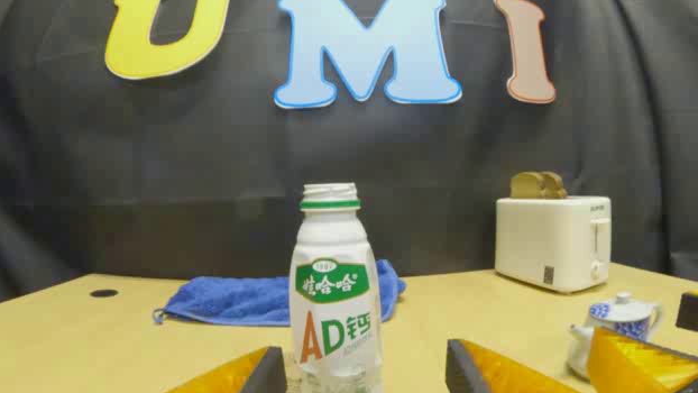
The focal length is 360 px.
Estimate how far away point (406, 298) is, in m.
0.554
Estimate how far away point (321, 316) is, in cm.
21.3
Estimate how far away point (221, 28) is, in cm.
65.5
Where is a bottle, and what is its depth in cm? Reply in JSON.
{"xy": [334, 301], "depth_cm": 21.3}
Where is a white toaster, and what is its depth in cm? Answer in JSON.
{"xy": [553, 230], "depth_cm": 49.4}
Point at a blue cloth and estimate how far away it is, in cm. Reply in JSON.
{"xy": [224, 301], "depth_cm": 47.4}
